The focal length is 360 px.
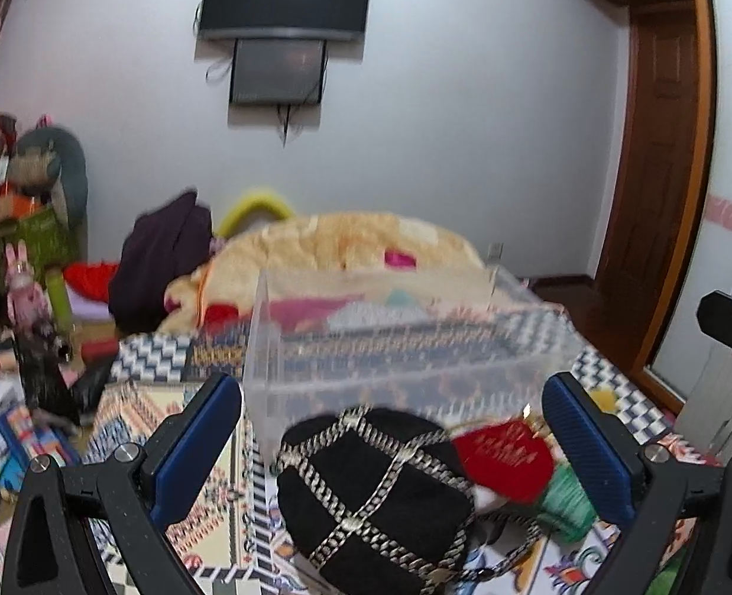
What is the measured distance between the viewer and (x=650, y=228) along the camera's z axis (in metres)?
1.639

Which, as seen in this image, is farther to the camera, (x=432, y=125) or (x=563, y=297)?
(x=563, y=297)

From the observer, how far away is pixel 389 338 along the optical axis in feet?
1.249

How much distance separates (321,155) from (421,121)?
0.500 metres

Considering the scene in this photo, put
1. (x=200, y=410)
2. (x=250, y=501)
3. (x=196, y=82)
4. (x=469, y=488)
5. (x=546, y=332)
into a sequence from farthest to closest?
(x=196, y=82), (x=546, y=332), (x=250, y=501), (x=469, y=488), (x=200, y=410)

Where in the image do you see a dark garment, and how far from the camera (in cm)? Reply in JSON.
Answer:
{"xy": [162, 256], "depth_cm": 78.1}

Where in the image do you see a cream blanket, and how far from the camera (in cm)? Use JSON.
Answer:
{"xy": [357, 244], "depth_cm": 89.2}

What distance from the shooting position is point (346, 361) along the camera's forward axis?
34.1 cm

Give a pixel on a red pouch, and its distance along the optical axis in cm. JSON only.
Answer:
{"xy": [505, 461], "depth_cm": 18.3}

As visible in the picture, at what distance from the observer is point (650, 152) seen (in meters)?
1.544

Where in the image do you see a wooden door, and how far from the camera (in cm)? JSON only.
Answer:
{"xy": [658, 155], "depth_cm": 147.9}

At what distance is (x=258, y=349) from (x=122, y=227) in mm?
1662

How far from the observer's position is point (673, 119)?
1.305 meters

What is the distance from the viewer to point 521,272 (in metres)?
2.101

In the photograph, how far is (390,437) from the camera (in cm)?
18.2

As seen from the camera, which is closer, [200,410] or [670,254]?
[200,410]

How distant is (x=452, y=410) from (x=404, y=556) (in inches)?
5.41

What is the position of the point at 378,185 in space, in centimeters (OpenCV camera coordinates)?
(5.6, -52.7, 165.7)

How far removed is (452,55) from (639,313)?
1847mm

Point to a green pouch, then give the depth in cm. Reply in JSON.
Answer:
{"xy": [564, 500], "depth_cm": 17.3}

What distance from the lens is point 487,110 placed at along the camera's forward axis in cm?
159.0

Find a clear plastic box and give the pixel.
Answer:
(410, 346)

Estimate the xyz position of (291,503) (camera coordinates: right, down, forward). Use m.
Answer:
(-0.036, 0.097, 0.149)
